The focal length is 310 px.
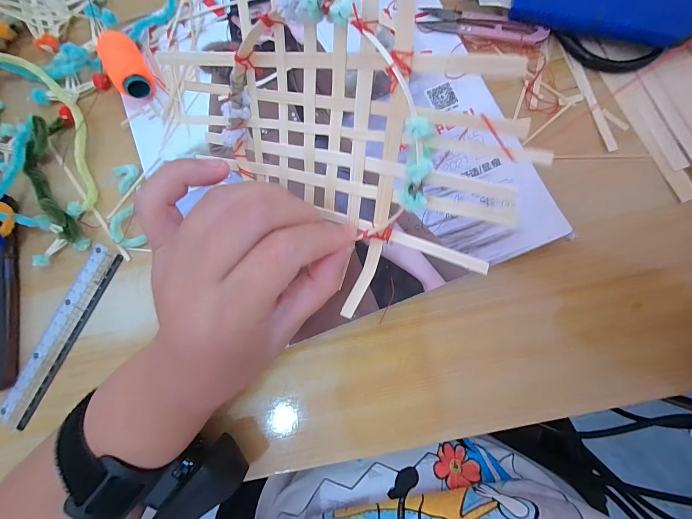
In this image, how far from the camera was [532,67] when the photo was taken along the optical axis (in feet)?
0.821

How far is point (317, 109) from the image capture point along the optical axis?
145mm

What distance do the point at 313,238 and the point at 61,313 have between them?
0.264 metres

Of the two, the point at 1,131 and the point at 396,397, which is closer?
the point at 396,397

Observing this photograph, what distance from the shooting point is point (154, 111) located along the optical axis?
0.900 feet

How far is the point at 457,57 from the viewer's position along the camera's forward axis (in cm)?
25.3

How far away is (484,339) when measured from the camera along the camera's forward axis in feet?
0.756

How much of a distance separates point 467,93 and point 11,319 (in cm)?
41.7

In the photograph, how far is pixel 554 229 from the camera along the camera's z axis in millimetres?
220

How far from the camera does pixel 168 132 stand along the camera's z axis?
0.269 m

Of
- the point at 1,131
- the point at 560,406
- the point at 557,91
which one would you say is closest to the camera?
the point at 560,406

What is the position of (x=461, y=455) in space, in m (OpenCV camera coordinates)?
(0.092, 0.156, 0.248)

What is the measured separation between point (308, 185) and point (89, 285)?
0.226 metres

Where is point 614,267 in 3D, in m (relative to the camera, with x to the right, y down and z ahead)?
(0.195, 0.006, 0.226)

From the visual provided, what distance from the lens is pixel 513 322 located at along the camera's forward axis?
0.751 feet

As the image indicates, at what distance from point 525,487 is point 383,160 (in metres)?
0.240

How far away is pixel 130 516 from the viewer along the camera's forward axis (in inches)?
8.19

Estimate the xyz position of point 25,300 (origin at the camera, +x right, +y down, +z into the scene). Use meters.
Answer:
(-0.282, 0.036, 0.274)

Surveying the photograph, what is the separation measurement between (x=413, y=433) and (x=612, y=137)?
0.268 meters

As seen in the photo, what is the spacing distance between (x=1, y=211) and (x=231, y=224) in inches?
10.43

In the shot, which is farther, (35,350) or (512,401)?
(35,350)

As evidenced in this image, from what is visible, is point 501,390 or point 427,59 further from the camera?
point 427,59

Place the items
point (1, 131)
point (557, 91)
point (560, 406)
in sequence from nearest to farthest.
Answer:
point (560, 406), point (557, 91), point (1, 131)
